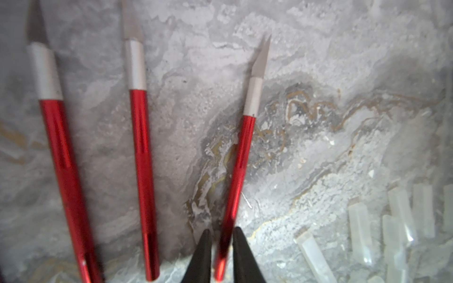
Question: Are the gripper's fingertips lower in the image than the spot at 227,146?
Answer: yes

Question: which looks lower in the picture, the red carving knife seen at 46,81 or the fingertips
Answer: the fingertips

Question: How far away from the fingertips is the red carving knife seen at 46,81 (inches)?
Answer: 4.3 inches

